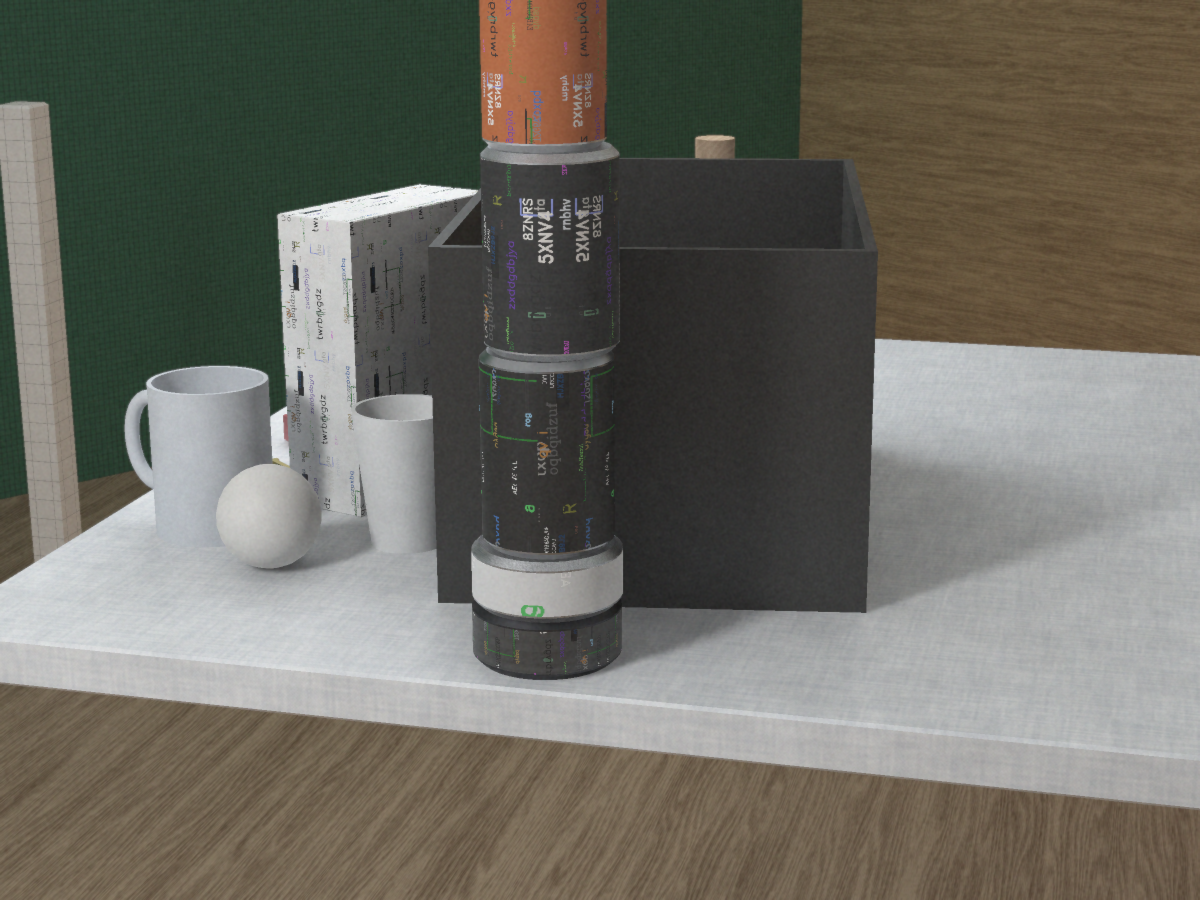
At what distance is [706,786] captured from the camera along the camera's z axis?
2839 millimetres

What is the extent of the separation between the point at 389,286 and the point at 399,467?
151mm

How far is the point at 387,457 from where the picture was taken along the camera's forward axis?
132.2 cm

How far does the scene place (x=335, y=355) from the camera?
1.399 metres

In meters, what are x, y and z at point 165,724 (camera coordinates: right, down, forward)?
(-0.645, 0.407, 3.053)

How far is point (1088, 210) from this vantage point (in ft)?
15.934

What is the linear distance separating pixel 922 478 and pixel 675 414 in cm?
35.2

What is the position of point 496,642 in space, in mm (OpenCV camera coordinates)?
(-57, 106, 1138)

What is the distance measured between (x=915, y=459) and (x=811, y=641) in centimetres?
39.3

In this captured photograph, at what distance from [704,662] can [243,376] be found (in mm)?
423

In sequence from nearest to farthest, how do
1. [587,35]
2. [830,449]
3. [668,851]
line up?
[587,35]
[830,449]
[668,851]

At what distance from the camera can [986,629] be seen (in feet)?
3.968

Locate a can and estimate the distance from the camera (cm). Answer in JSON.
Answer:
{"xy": [547, 583], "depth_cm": 111.4}

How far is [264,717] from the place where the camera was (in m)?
3.076

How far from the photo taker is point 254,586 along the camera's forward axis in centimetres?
128.7

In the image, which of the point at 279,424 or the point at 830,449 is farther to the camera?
the point at 279,424

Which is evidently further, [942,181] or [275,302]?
[942,181]

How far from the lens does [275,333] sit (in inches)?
177.19
